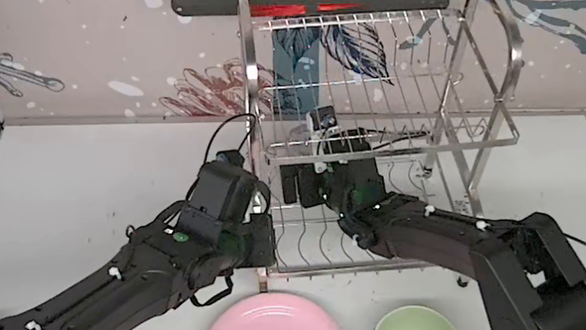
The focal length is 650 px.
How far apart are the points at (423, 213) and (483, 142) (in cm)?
18.0
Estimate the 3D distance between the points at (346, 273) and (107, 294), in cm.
46.8
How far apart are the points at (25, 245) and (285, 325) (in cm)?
45.6
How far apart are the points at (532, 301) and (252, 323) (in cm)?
44.2
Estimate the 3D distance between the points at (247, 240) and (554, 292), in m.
0.340
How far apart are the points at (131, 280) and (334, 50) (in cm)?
73.0
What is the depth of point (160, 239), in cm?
64.9
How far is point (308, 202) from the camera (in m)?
0.974
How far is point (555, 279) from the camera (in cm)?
63.7
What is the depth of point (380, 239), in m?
0.807
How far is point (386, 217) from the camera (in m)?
0.791
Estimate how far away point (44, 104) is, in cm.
125.7
